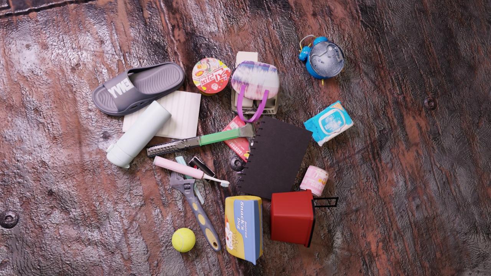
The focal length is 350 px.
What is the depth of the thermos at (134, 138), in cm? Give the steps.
Opposite edges: (162, 106), (113, 163)
Real span parallel to the image plane ≈ 21.1 cm
Span in the image = sqrt((162 - 113)^2 + (163 - 106)^2) = 75 px
Depth = focal length * real span / span in the image = 350 * 21.1 / 75 = 98.5 cm
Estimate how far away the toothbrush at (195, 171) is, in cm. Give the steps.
Opposite edges: (154, 160), (228, 184)
Real span parallel to the image plane ≈ 22.3 cm
Span in the image = sqrt((228 - 154)^2 + (184 - 160)^2) = 78 px
Depth = focal length * real span / span in the image = 350 * 22.3 / 78 = 100.1 cm
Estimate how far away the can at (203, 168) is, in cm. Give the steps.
Opposite edges: (188, 162), (216, 176)
Real span parallel to the image plane ≈ 9.0 cm
Span in the image = sqrt((216 - 188)^2 + (176 - 162)^2) = 31 px
Depth = focal length * real span / span in the image = 350 * 9.0 / 31 = 101.6 cm
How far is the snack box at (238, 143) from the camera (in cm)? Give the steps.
Opposite edges: (222, 129), (249, 155)
Real span parallel to the image plane ≈ 11.1 cm
Span in the image = sqrt((249 - 222)^2 + (155 - 129)^2) = 37 px
Depth = focal length * real span / span in the image = 350 * 11.1 / 37 = 105.0 cm
